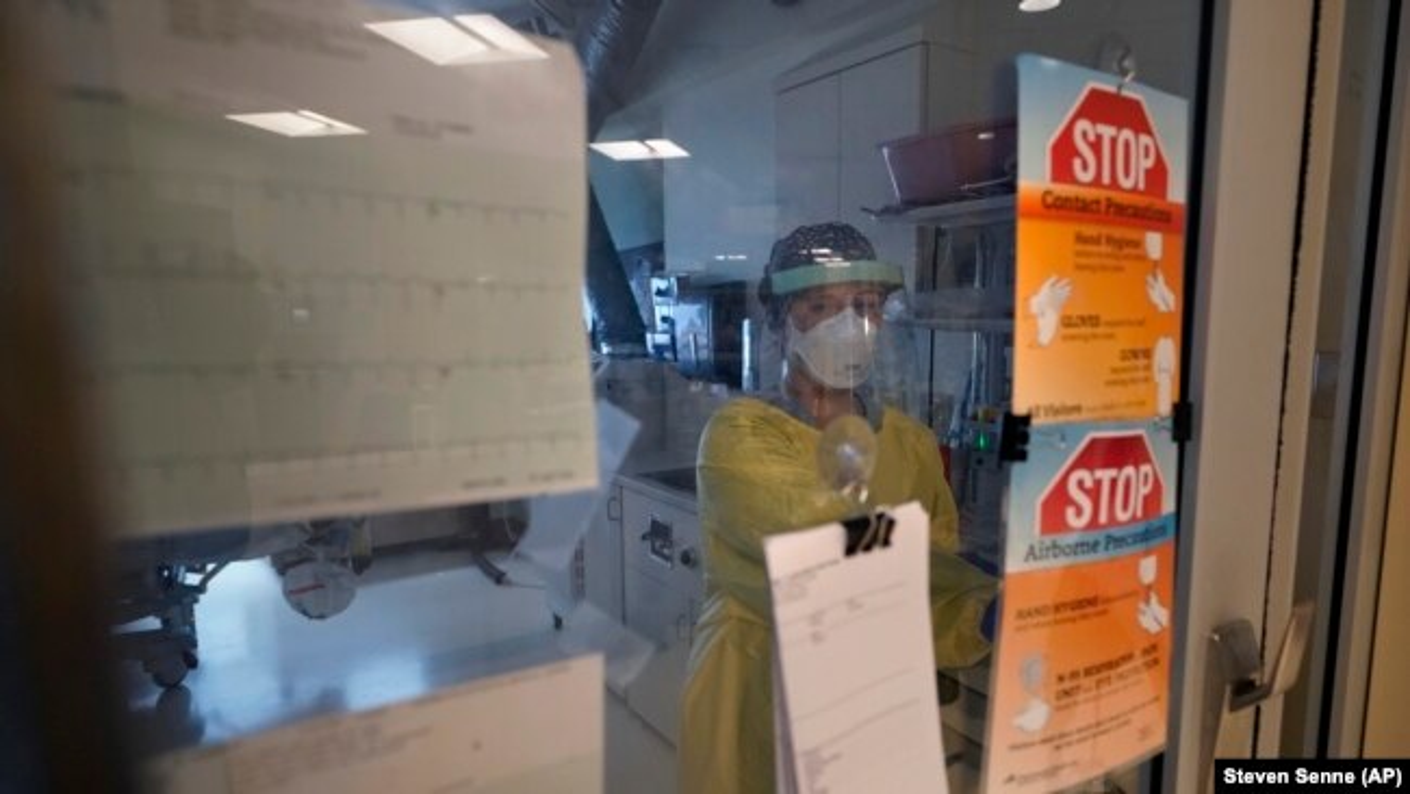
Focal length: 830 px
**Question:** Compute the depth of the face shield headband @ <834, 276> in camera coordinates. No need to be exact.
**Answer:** 120 centimeters

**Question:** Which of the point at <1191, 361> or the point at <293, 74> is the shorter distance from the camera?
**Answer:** The point at <293, 74>

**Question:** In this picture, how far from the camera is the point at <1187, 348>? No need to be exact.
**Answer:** 107 centimeters

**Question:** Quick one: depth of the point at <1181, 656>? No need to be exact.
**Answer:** 113 centimeters

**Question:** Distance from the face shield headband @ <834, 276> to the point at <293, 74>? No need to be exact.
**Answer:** 76 centimeters

